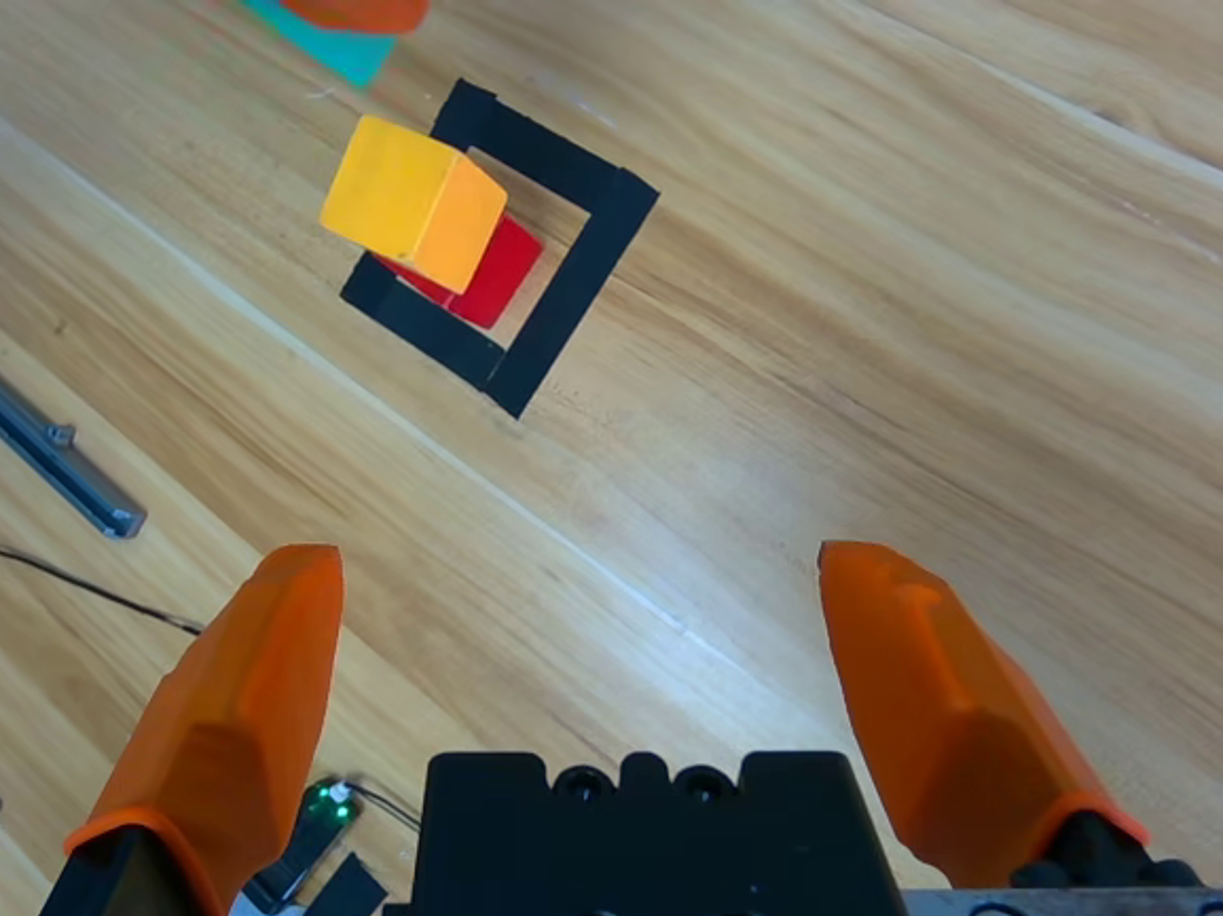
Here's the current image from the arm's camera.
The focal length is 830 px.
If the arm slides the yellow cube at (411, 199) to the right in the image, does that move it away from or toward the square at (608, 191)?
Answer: toward
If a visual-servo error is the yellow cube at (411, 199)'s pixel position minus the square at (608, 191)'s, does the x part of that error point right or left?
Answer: left
